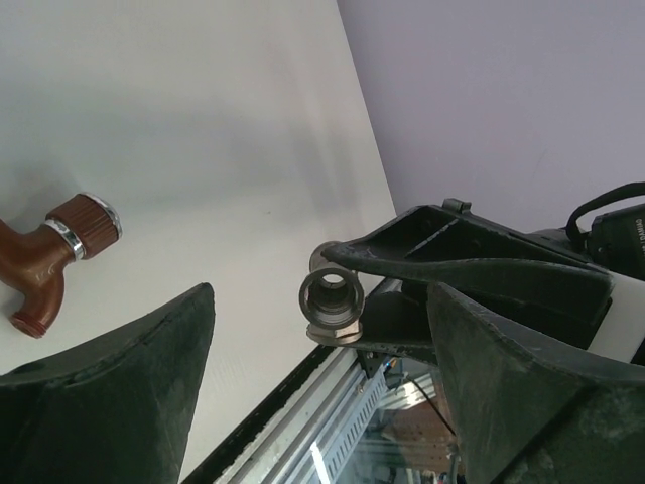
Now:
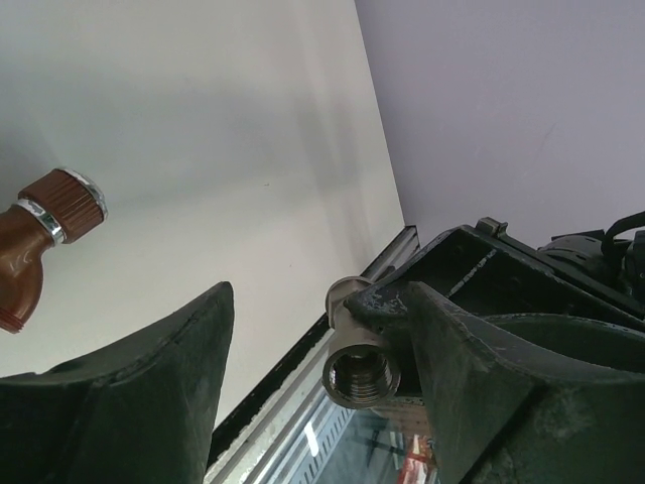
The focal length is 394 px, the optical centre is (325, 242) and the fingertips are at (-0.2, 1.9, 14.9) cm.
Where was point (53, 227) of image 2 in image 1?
[75, 243]
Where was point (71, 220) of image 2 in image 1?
[90, 237]
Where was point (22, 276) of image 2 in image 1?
[46, 286]
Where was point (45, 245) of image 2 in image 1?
[67, 259]
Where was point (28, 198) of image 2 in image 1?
[54, 218]
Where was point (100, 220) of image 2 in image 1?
[115, 238]
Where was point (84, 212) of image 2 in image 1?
[102, 230]
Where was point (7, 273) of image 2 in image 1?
[33, 283]
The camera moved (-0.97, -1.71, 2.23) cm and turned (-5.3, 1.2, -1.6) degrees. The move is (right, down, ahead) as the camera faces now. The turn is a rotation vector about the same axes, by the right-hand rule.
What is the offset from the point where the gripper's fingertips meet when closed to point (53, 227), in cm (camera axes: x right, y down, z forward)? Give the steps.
Same point in image 1: (75, 243)
Lens distortion: small
Corrected for the turn = (75, 243) rotated by (5.3, -1.2, 1.6) degrees = (63, 199)
Parallax in y = 199 − 227 = -28 px
Pixels from centre = 199 − 242 = -43 px
Depth = (focal length × move down − pixels from centre × move ahead) / parallax = (394 × (-1.71) − (-43) × 2.23) / (-28) = (-673.74 − (-95.89)) / (-28) = -577.85 / (-28) = 20.6 cm
Right of the camera ≈ -14.4 cm
Down from the camera ≈ -0.8 cm
From the fingertips = (right, down, depth) − fingertips = (-14.4, -0.8, 20.6) − (-0.2, 1.9, 14.9) = (-14.2, -2.7, 5.7) cm
Between the fingers? no
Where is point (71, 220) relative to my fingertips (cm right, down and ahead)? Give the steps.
Same point in image 1: (90, 237)
Lens distortion: small
Corrected for the turn = (90, 237) rotated by (5.3, -1.2, 1.6) degrees = (78, 193)
Parallax in y = 193 − 220 = -27 px
Pixels from centre = 193 − 242 = -49 px
Depth = (focal length × move down − pixels from centre × move ahead) / parallax = (394 × (-1.71) − (-49) × 2.23) / (-27) = (-673.74 − (-109.27)) / (-27) = -564.47 / (-27) = 20.9 cm
Right of the camera ≈ -13.7 cm
Down from the camera ≈ -1.2 cm
From the fingertips = (right, down, depth) − fingertips = (-13.7, -1.2, 20.9) − (-0.2, 1.9, 14.9) = (-13.5, -3.1, 6.0) cm
Between the fingers? no
